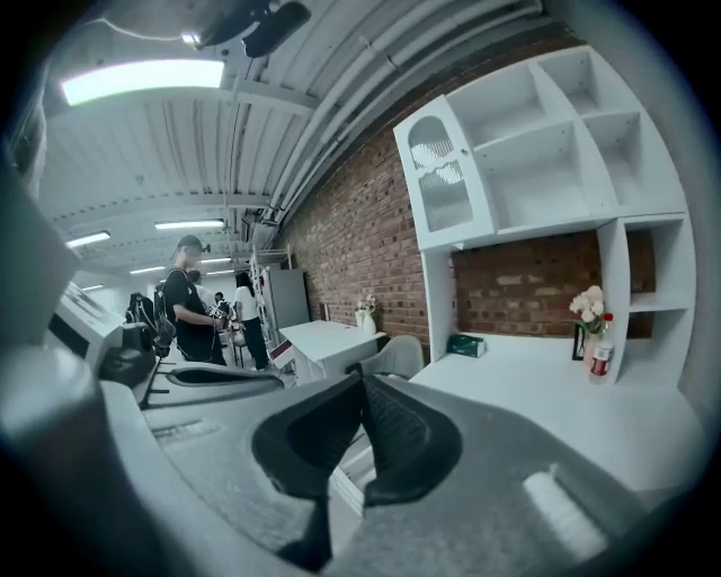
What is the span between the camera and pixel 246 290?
2.356m

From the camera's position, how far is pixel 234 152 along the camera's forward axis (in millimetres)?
1475

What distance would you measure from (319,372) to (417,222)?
3.694 feet

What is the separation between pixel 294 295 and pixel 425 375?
2.282 meters

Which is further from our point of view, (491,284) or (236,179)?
(236,179)

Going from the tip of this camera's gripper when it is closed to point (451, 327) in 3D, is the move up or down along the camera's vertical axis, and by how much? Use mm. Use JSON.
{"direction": "down", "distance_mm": 148}

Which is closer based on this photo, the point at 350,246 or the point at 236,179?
the point at 350,246

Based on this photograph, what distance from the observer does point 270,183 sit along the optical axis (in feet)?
7.651

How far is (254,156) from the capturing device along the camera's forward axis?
165.0 centimetres

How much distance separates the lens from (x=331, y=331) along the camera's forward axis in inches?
64.50

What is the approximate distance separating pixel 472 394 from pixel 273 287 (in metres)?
2.514

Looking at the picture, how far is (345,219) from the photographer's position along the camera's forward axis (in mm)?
1654

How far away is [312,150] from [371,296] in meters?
1.625

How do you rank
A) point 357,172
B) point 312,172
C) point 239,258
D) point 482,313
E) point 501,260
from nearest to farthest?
point 501,260 → point 482,313 → point 357,172 → point 312,172 → point 239,258

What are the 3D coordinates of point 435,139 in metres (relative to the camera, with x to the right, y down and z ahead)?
(0.306, -0.640, 0.545)

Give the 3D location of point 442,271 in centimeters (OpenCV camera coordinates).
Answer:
(40.2, -9.9, 81.3)

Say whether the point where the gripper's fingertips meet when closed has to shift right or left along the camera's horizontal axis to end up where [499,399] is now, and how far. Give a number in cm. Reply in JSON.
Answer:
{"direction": "right", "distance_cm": 44.0}

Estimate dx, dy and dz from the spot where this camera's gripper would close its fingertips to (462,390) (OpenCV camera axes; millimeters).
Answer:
(357, 299, 390)

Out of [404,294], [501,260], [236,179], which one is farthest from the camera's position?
[236,179]

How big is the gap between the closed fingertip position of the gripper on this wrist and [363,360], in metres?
1.217

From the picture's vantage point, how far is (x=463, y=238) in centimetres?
54.9

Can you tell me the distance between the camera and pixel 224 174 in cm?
176.3

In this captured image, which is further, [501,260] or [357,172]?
[357,172]

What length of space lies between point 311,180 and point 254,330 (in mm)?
2418

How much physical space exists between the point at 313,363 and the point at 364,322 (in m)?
0.514

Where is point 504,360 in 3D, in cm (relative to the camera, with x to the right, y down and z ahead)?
(63.2, 31.1, 60.0)

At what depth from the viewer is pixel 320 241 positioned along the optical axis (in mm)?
2123
